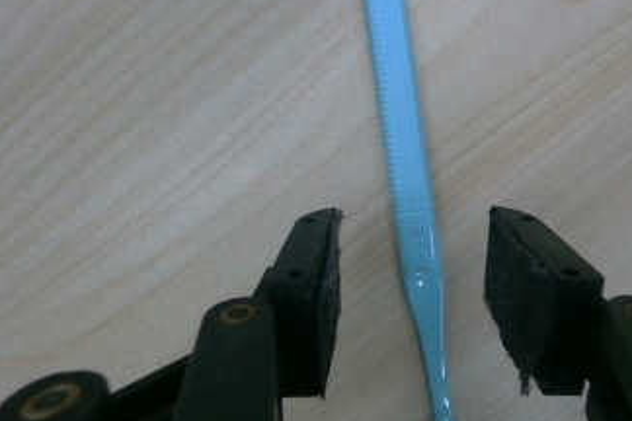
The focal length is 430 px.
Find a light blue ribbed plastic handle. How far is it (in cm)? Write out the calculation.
Location: (424, 256)
Opposite edges: (395, 211), (433, 206)
Size in pixels = sqrt((433 - 395)**2 + (211 - 206)**2) = 38 px
Physical size ~ 1.2 cm
Distance from the camera = focal length * physical size / size in pixels = 430 * 1.2 / 38 = 13.6 cm
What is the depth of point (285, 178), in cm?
13.6
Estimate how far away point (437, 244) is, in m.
0.133
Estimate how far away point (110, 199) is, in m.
0.136
